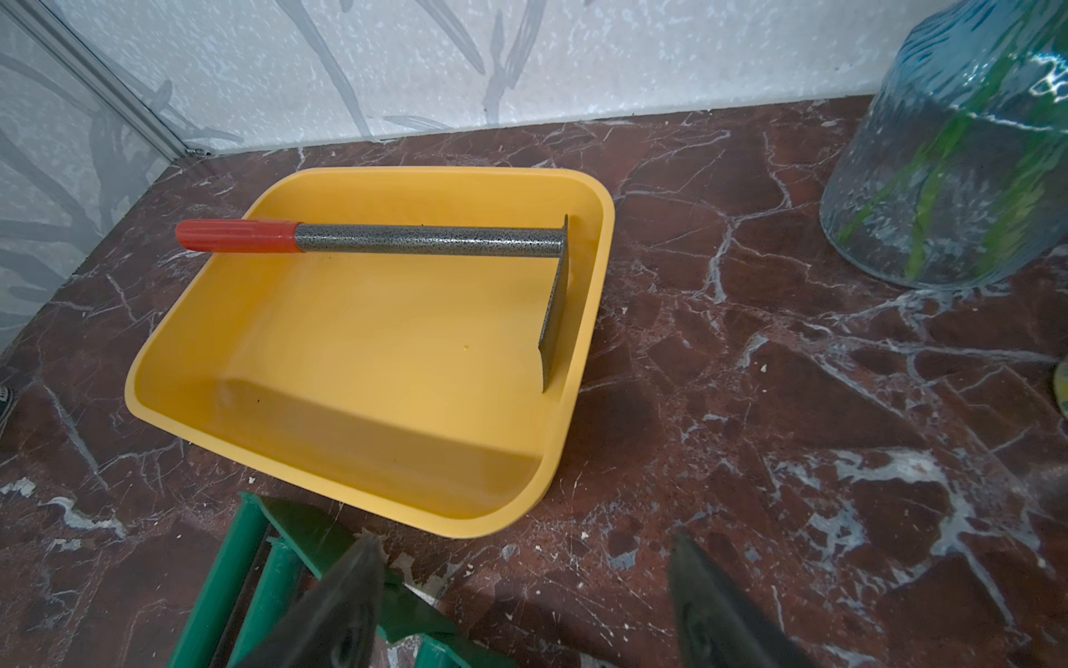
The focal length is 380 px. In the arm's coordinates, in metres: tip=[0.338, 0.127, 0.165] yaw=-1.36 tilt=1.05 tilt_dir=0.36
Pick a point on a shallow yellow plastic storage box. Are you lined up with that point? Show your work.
Shallow yellow plastic storage box: at (350, 372)
Spot straight below the gripper: (586, 575)
Error right in the picture ≈ -0.195 m
Error up in the picture ≈ 0.143 m
Picture right, in the arm's axes = (cos(yaw), sin(yaw)) = (cos(-1.36), sin(-1.36)) = (0.209, -0.978)
Picture up, in the arm's axes = (-sin(yaw), cos(yaw)) = (0.978, 0.209)
Move = error right × picture right + error up × picture up = -0.195 × (0.209, -0.978) + 0.143 × (0.978, 0.209) = (0.099, 0.221) m
Goal = tip + move = (0.338, 0.127) + (0.099, 0.221) = (0.437, 0.348) m
Length of the move = √(0.099² + 0.221²) = 0.242 m
Lined up (within 0.02 m)? 0.242 ≥ 0.02, so no
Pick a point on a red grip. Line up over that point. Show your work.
Red grip: at (202, 235)
Spot straight below the gripper: (586, 575)
Error right in the picture ≈ -0.298 m
Error up in the picture ≈ 0.228 m
Picture right, in the arm's axes = (cos(yaw), sin(yaw)) = (cos(-1.36), sin(-1.36)) = (0.209, -0.978)
Picture up, in the arm's axes = (-sin(yaw), cos(yaw)) = (0.978, 0.209)
Move = error right × picture right + error up × picture up = -0.298 × (0.209, -0.978) + 0.228 × (0.978, 0.209) = (0.161, 0.339) m
Goal = tip + move = (0.338, 0.127) + (0.161, 0.339) = (0.499, 0.466) m
Length of the move = √(0.161² + 0.339²) = 0.375 m
Lined up already (within 0.02 m)? 0.375 ≥ 0.02, so no
